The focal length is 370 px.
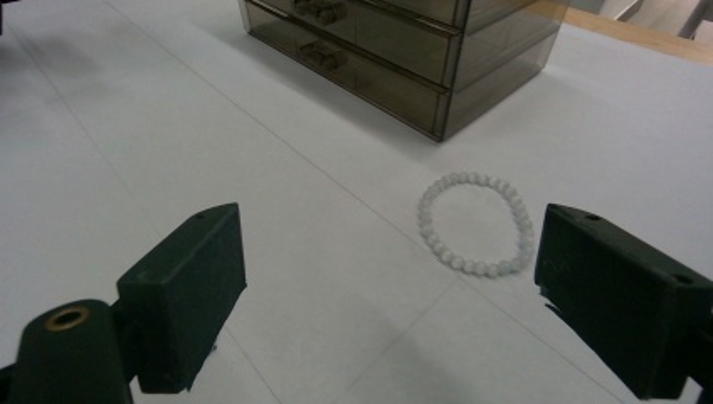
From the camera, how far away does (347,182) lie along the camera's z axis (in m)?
0.212

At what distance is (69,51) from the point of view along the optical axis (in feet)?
1.074

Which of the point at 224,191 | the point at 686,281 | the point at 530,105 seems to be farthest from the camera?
the point at 530,105

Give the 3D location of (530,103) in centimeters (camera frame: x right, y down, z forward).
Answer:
(12.6, -7.1, 26.0)

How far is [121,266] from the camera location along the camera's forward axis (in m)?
0.178

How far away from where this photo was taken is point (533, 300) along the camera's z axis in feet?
0.527

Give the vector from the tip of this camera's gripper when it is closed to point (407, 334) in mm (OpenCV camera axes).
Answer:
(13, 47, 40)

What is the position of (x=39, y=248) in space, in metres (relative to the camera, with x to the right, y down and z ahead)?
(-0.163, 0.024, 0.187)

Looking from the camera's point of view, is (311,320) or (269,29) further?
(269,29)

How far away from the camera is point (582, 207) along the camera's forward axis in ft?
0.640

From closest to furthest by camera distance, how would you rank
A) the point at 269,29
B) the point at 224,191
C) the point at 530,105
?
the point at 224,191
the point at 530,105
the point at 269,29

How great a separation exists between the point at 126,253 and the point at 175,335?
0.483ft

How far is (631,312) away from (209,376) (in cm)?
14.2

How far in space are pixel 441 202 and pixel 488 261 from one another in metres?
0.041

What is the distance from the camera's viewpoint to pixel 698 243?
180 mm

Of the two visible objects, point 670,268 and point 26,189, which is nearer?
point 670,268

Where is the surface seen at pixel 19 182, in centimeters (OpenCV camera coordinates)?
(-20.3, -1.2, 21.9)

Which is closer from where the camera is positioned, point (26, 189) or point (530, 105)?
point (26, 189)

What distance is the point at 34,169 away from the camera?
22.7cm

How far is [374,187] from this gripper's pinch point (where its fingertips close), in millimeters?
98

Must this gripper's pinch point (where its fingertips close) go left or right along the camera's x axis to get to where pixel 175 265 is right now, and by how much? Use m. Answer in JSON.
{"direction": "left", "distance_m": 0.041}

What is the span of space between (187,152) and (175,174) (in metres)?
0.020

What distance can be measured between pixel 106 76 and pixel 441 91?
27.4cm

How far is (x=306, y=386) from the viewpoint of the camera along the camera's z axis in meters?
0.140

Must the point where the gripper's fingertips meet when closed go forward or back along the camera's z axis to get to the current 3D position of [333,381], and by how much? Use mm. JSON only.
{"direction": "forward", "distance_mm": 29}

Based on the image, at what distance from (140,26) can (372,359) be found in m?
0.390

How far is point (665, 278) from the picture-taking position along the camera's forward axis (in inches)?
2.50
